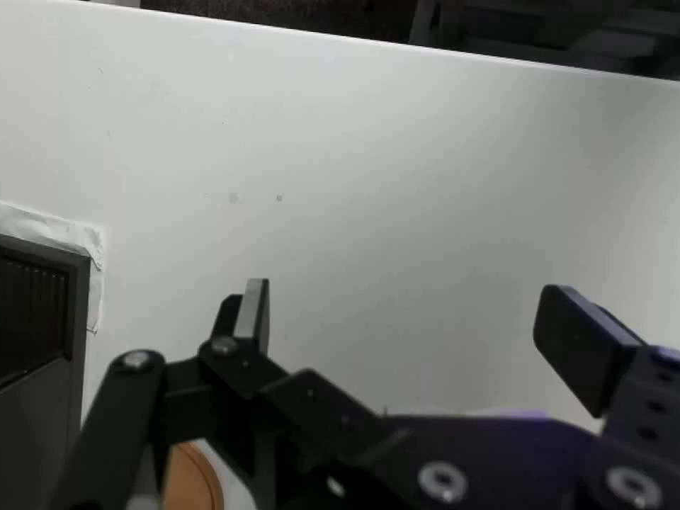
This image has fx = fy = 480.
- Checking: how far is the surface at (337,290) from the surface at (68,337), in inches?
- Around 10.1 in.
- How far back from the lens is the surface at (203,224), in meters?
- About 0.422 m.
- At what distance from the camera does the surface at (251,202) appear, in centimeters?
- 41.1 cm from the camera.
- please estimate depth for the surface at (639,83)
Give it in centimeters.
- It's about 35.9 cm away.
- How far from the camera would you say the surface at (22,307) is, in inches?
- Somewhere near 17.1 in.
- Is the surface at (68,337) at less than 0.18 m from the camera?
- No
